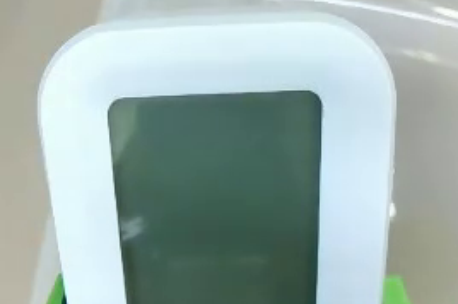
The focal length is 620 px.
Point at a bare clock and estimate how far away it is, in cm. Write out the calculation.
Pixel: (216, 279)
Endpoints: (62, 261), (383, 261)
Apparent span = 383 - 62 = 321 px
Actual span ≈ 6.2 cm
Depth = focal length × actual span / apparent span = 620 × 6.2 / 321 = 12.0 cm
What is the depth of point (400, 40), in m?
0.29
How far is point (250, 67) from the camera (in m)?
0.10
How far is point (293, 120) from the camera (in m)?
0.11
